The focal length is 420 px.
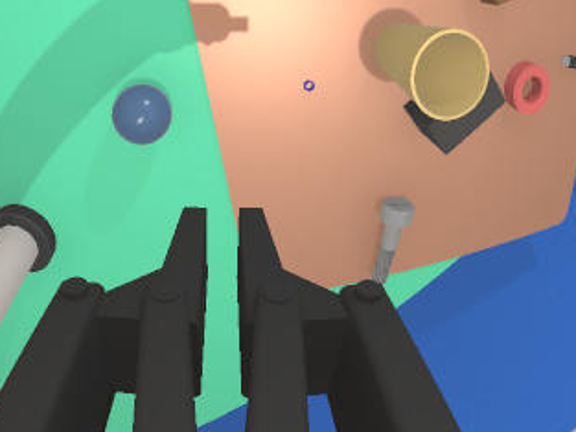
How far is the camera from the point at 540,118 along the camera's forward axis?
458mm

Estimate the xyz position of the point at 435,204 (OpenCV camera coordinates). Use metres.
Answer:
(0.181, -0.009, 0.498)

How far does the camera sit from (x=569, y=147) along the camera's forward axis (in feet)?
1.610

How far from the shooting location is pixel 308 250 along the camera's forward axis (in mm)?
505

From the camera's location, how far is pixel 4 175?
400 mm

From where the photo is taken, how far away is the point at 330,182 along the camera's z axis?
0.458 metres

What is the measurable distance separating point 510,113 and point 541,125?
6.1 cm

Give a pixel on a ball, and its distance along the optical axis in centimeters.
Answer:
(142,114), 33.5 centimeters

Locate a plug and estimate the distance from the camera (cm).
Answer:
[573,61], 41.4 cm

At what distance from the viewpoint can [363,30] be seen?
1.224ft

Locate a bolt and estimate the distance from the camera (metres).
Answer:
[394,219], 0.454 metres

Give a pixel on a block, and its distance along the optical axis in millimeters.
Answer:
(459,127), 378 millimeters

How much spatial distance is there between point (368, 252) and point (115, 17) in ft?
1.289

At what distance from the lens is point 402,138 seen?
0.442 m

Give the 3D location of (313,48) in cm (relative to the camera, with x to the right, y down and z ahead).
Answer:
(2.7, -15.7, 37.6)

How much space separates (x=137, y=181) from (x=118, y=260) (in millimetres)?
115

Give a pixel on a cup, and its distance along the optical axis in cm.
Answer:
(438, 68), 35.8 cm

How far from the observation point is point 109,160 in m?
0.410
